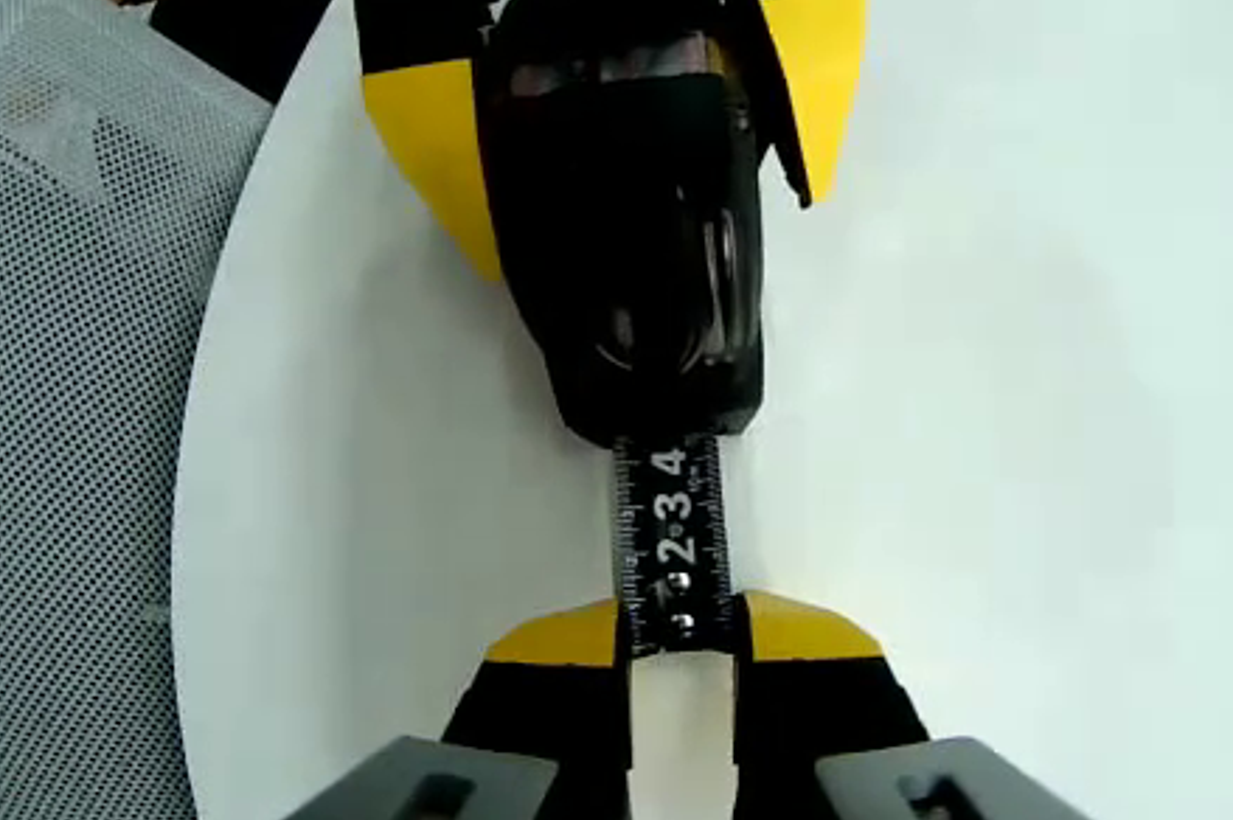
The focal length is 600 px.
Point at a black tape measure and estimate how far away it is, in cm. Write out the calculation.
Location: (669, 484)
Edge pixels: (615, 550), (727, 541)
Span in the image = √((727 - 615)² + (550 - 541)²) = 112 px
Actual span ≈ 2.4 cm
Depth = focal length × actual span / span in the image = 600 × 2.4 / 112 = 12.9 cm
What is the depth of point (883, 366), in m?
0.144
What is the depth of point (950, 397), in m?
0.139
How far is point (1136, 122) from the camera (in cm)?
17.1
